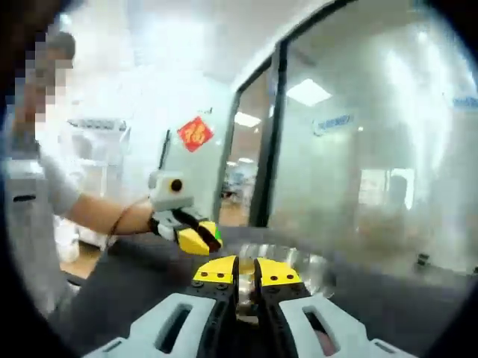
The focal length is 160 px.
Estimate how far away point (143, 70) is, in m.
1.48
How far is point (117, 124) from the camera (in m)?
1.46
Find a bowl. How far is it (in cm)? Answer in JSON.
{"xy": [308, 261], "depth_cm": 24.3}
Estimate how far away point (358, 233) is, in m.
0.44
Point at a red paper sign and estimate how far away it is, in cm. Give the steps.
Pixel: (194, 133)
Edge pixels: (183, 143), (207, 124)
Size in pixels = sqrt((207 - 183)**2 + (143 - 124)**2) = 31 px
Real size ~ 36.3 cm
Distance = focal length * real size / size in pixels = 160 * 36.3 / 31 = 187.4 cm
